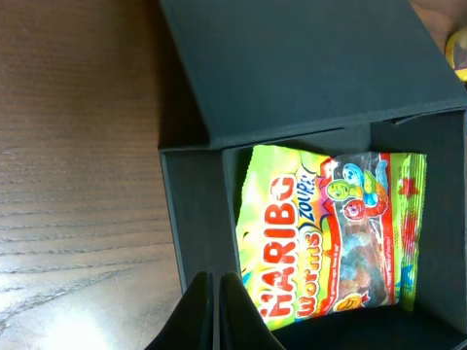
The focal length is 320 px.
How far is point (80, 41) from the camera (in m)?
0.178
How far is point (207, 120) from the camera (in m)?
0.132
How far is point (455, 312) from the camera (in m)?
0.246
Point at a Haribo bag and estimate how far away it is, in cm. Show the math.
Position in the image: (327, 227)
Edge pixels: (324, 314), (333, 158)
Span in pixels = √((333 - 324)² + (314 - 158)²) = 156 px
Actual span ≈ 12.4 cm
Distance = focal length × actual span / span in pixels = 320 × 12.4 / 156 = 25.4 cm
